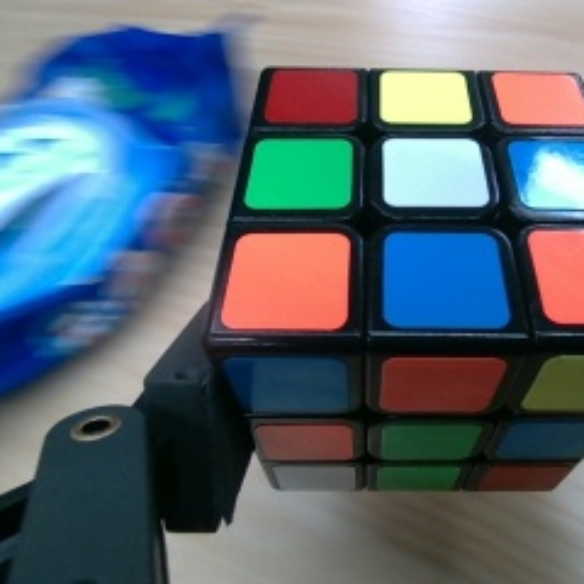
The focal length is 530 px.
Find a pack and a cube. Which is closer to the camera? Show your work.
Pack: at (3, 244), depth ≈ 17.3 cm
Cube: at (441, 256), depth ≈ 6.9 cm
Depths: 6.9 < 17.3
Closer to the camera: cube
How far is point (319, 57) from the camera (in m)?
0.268
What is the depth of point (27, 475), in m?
0.153
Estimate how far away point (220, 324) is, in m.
0.063
